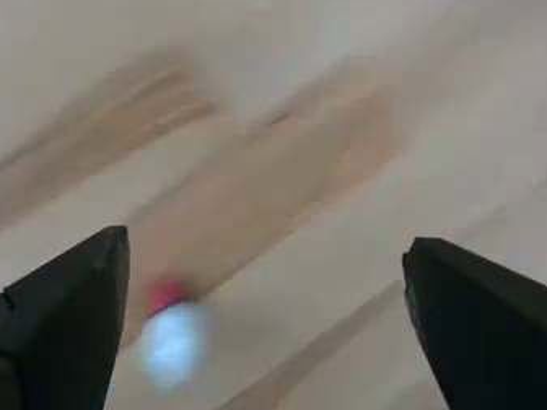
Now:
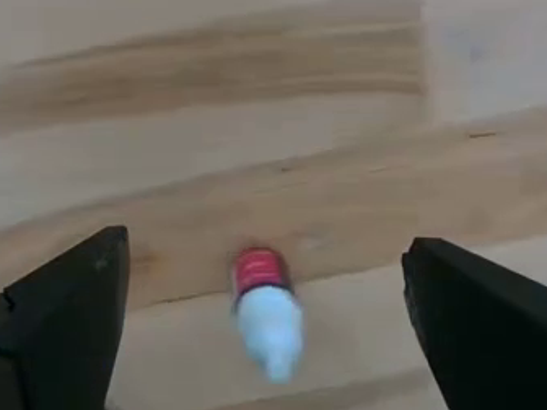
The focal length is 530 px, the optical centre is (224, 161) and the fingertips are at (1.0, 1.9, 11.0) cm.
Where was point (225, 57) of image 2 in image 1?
[63, 149]
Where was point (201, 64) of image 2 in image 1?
[47, 162]
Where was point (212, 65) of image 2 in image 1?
[58, 159]
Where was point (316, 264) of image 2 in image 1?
[218, 270]
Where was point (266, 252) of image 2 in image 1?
[164, 281]
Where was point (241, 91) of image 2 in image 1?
[87, 169]
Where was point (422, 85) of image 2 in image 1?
[214, 103]
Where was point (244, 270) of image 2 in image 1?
[149, 303]
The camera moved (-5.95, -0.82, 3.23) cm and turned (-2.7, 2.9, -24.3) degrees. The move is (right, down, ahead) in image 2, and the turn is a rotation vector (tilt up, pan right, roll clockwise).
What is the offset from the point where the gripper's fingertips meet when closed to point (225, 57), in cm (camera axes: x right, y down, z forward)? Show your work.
In image 1: (63, 149)
Lens distortion: small
With the camera's turn undone = (63, 149) rotated by (2.7, -2.9, 24.3) degrees = (58, 52)
Disparity in x = 58 - 225 = -167 px
Pixels from centre = 58 - 224 = -166 px
Depth = (focal length * move right - pixels from centre * move ahead) / disparity = (530 * (-5.95) - (-166) * 3.23) / (-167) = (-3153.5 - (-536.18)) / (-167) = -2617.32 / (-167) = 15.7 cm
Right of the camera = (x - centre x) * depth / focal length = (225 - 224) * 15.7 / 530 = 0.0 cm
Down from the camera = (y - centre y) * depth / focal length = (57 - 161) * 15.7 / 530 = -3.1 cm
From the fingertips = (right, down, depth) - fingertips = (0.0, -3.1, 15.7) - (1.0, 1.9, 11.0) = (-1.0, -5.0, 4.7) cm
Would closing now pinch that exact spot? no
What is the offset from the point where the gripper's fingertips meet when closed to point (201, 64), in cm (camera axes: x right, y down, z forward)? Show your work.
In image 1: (47, 162)
Lens distortion: small
With the camera's turn undone = (47, 162) rotated by (2.7, -2.9, 24.3) degrees = (38, 57)
Disparity in x = 38 - 201 = -163 px
Pixels from centre = 38 - 224 = -186 px
Depth = (focal length * move right - pixels from centre * move ahead) / disparity = (530 * (-5.95) - (-186) * 3.23) / (-163) = (-3153.5 - (-600.78)) / (-163) = -2552.72 / (-163) = 15.7 cm
Right of the camera = (x - centre x) * depth / focal length = (201 - 224) * 15.7 / 530 = -0.7 cm
Down from the camera = (y - centre y) * depth / focal length = (64 - 161) * 15.7 / 530 = -2.9 cm
From the fingertips = (right, down, depth) - fingertips = (-0.7, -2.9, 15.7) - (1.0, 1.9, 11.0) = (-1.7, -4.8, 4.7) cm
Would closing now pinch that exact spot? no
